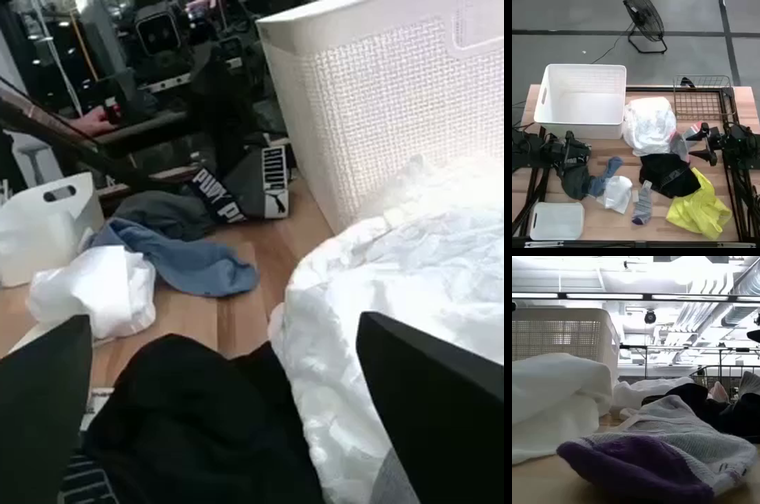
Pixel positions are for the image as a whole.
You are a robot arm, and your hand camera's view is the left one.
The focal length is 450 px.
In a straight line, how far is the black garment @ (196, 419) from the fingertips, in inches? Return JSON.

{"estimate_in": 7.3}

